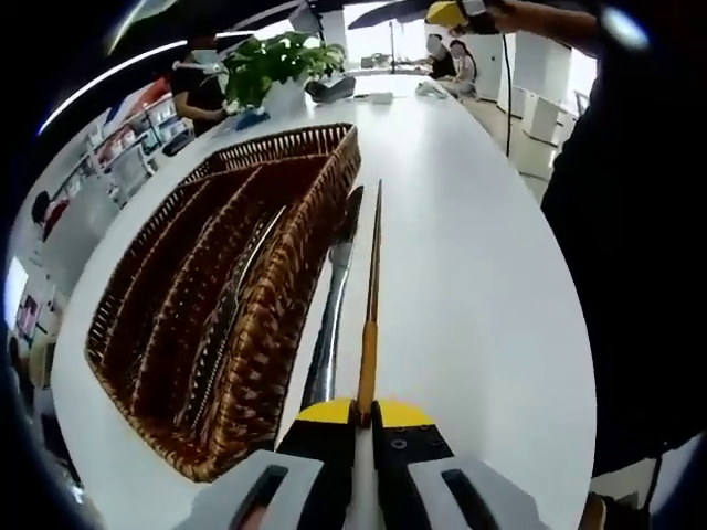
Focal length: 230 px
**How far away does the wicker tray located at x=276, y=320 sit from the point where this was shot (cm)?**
Approx. 11.8 cm.

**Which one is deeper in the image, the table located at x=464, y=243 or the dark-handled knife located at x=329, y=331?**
The table.

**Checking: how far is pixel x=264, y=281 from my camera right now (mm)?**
Approx. 109 mm.

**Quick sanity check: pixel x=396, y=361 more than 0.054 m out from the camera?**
Yes.

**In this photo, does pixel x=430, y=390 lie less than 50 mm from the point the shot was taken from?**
No.

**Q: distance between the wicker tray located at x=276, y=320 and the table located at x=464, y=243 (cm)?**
Approx. 14.9 cm.

